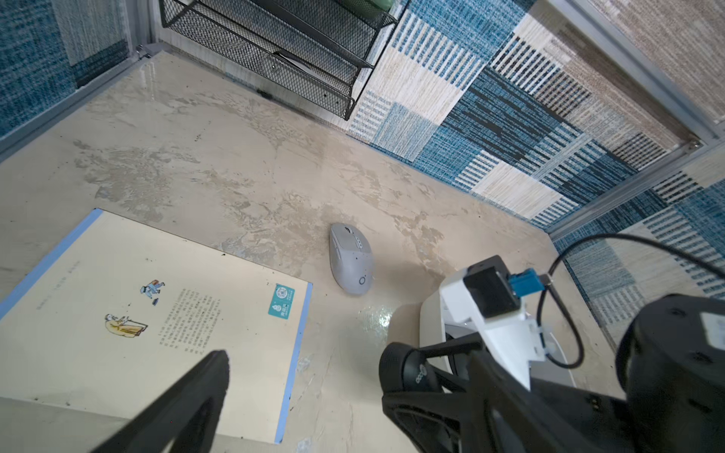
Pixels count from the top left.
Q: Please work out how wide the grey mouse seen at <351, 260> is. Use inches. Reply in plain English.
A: In reality, the grey mouse seen at <351, 260> is 2.5 inches wide.
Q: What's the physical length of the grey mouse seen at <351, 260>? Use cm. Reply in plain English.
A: Taking its longest dimension, the grey mouse seen at <351, 260> measures about 10.2 centimetres.
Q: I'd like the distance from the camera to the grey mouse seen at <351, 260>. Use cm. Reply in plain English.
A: In camera coordinates, the grey mouse seen at <351, 260> has a depth of 35.2 centimetres.
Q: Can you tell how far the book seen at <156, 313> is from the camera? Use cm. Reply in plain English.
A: The estimated depth of the book seen at <156, 313> from the camera is 25.0 centimetres.
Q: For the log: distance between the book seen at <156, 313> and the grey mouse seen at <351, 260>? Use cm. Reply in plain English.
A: From the book seen at <156, 313> to the grey mouse seen at <351, 260> it is 22.0 centimetres.
